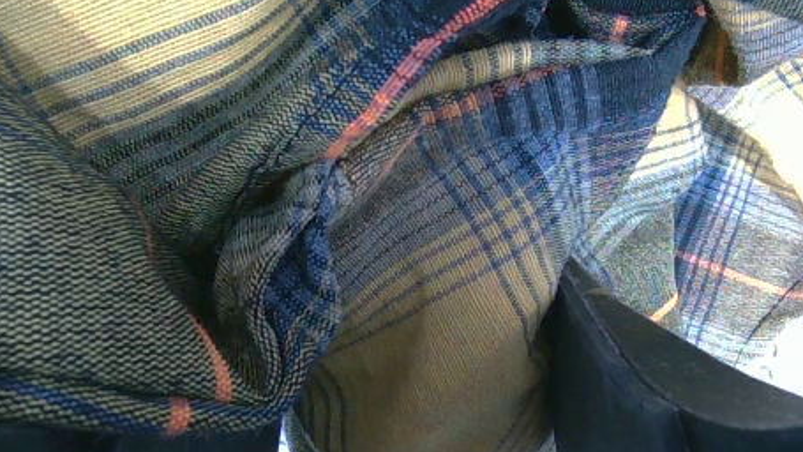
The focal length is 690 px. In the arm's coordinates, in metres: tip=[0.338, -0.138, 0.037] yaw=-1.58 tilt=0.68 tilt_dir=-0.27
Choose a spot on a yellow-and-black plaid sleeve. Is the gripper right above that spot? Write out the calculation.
Yellow-and-black plaid sleeve: at (457, 189)
Going straight down, the gripper lands at: (416, 268)
Gap right in the picture: about -0.001 m
Gap up in the picture: about 0.028 m
Picture right, in the arm's axes = (cos(yaw), sin(yaw)) = (cos(-1.58), sin(-1.58)) = (-0.009, -1.000)
Picture up, in the arm's axes = (-sin(yaw), cos(yaw)) = (1.000, -0.009)
Move = gap right * picture right + gap up * picture up = -0.001 * (-0.009, -1.000) + 0.028 * (1.000, -0.009) = (0.028, 0.001) m
Target = tip + move = (0.338, -0.138) + (0.028, 0.001) = (0.366, -0.137) m
Distance to move = sqrt(0.028^2 + 0.001^2) = 0.028 m
Lined up (within 0.02 m)? 0.028 >= 0.02, so no
